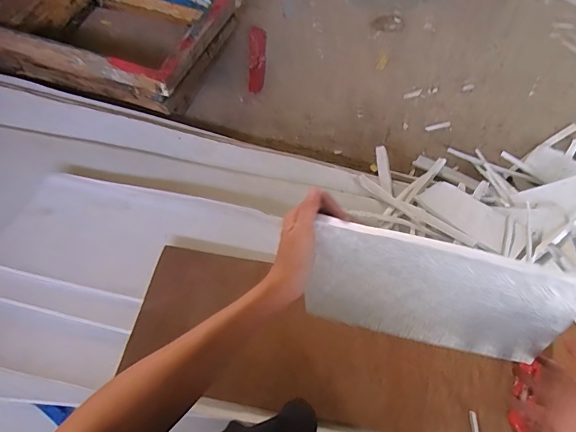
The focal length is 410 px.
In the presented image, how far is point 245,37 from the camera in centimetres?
117.3

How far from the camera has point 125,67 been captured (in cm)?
94.6

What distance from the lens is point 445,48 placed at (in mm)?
1108

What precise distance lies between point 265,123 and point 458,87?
1.636 feet

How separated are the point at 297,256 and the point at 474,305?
0.619ft

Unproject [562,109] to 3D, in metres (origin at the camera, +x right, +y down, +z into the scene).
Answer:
(0.676, -0.258, 0.974)

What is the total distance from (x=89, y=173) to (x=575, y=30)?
4.176 ft

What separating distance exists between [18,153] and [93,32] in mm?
609

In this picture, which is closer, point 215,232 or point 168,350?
point 168,350

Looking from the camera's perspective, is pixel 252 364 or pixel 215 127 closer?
pixel 252 364

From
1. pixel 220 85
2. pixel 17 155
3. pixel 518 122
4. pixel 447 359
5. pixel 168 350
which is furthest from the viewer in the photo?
pixel 220 85

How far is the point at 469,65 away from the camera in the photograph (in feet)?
3.51

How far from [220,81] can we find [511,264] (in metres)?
0.91

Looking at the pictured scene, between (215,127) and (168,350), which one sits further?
(215,127)

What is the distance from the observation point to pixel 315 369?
1.946 feet

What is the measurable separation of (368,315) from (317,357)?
0.16 m

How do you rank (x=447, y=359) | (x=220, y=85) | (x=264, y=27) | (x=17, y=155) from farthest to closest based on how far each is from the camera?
1. (x=264, y=27)
2. (x=220, y=85)
3. (x=17, y=155)
4. (x=447, y=359)

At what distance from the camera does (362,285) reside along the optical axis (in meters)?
0.44

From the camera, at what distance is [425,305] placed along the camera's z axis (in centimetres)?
42.8

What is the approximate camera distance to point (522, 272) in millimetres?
348

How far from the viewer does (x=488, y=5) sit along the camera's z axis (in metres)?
1.19

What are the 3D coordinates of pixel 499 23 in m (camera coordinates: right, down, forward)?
(0.595, -0.532, 1.140)

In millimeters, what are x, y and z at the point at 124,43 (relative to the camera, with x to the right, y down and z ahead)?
(-467, -495, 1300)
